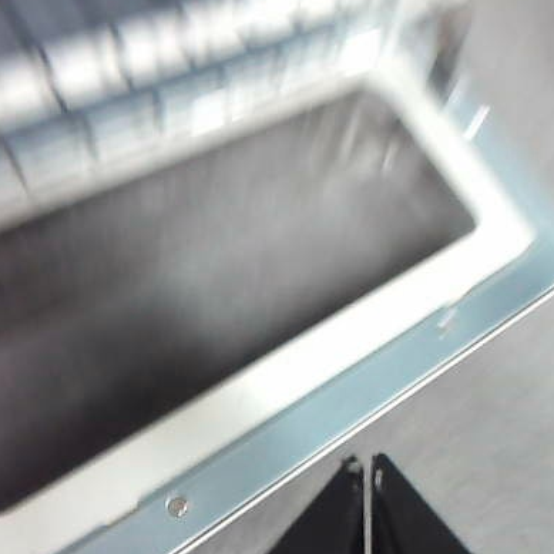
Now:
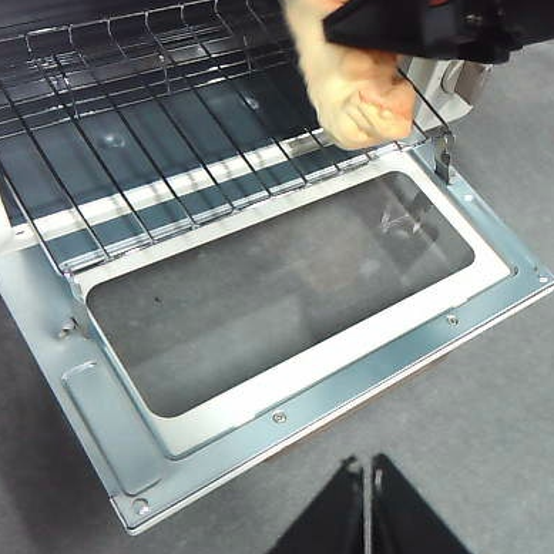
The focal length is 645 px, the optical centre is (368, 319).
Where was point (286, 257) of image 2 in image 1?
[209, 214]
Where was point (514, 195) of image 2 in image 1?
[529, 127]
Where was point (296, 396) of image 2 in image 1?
[209, 466]
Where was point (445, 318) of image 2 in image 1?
[436, 326]
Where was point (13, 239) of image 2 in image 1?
out of view
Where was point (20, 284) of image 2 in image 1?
out of view
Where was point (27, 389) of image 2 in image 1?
out of view
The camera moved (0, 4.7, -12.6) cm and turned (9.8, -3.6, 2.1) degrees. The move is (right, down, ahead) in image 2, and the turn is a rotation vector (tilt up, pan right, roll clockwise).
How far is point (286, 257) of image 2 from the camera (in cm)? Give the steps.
In image 1: (209, 214)
Lens distortion: small
Corrected for the turn = (209, 214) rotated by (-9.8, 3.6, -2.1) degrees = (251, 331)
Parallax in y = 331 - 257 = 74 px
Pixels from centre = 331 - 319 = 12 px
Depth = (focal length * move down - pixels from centre * move ahead) / parallax = (645 * 4.7 - 12 * (-12.6)) / 74 = (3031.5 - (-151.2)) / 74 = 3182.7 / 74 = 43.0 cm
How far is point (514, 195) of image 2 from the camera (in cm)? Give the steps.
In image 1: (529, 127)
Lens distortion: small
Corrected for the turn = (529, 127) rotated by (-9.8, 3.6, -2.1) degrees = (561, 234)
Parallax in x = 561 - 514 = 47 px
Pixels from centre = 561 - 368 = 193 px
Depth = (focal length * move right - pixels from centre * move ahead) / parallax = (645 * 0 - 193 * (-12.6)) / 47 = (0 - (-2431.8)) / 47 = 2431.8 / 47 = 51.7 cm
